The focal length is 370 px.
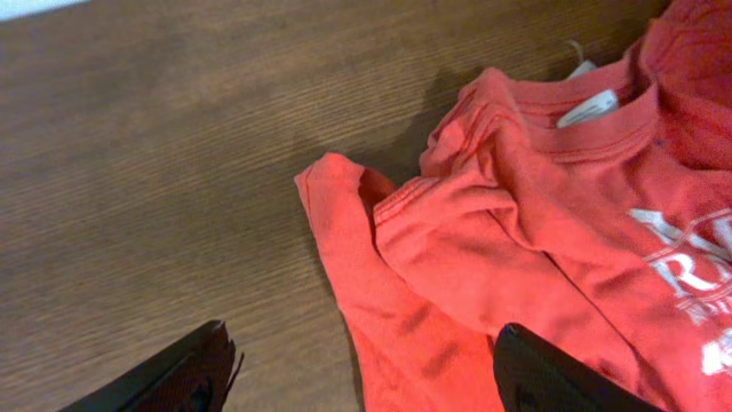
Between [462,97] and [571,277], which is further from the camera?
[462,97]

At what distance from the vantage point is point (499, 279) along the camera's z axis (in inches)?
7.14

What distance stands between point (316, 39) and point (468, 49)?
0.327ft

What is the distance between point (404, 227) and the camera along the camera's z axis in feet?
0.583

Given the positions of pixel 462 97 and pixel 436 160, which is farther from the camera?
pixel 462 97

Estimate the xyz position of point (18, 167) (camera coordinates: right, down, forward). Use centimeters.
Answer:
(-19.6, -2.1, 21.0)

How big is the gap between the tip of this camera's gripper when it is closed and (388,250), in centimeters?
8.8

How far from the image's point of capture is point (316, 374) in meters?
0.188

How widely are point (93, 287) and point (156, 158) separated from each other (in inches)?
3.04

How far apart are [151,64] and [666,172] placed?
315 millimetres

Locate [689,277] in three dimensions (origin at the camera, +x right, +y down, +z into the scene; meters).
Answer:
(0.167, 0.037, 0.188)

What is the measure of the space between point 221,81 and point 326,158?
96mm

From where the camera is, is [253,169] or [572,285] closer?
[572,285]

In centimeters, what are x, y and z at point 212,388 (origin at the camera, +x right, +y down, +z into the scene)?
(-3.4, 4.2, 8.4)

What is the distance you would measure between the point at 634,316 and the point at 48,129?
33.4 centimetres

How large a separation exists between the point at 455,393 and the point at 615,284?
9.6 centimetres

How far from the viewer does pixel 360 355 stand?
0.184 m

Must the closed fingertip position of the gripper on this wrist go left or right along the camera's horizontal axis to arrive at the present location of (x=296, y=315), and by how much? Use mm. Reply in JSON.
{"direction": "left", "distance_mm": 35}

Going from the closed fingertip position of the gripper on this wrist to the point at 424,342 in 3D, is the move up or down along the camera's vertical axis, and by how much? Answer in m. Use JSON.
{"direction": "down", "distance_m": 0.033}

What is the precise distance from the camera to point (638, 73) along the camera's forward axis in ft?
0.731

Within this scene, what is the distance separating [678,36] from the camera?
239 mm

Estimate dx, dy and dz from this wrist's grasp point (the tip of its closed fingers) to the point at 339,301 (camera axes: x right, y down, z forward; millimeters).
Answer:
(-11, 13, 89)

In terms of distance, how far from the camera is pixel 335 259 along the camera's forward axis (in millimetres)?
184

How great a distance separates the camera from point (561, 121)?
0.732 ft

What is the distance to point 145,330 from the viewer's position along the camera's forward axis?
7.51 inches
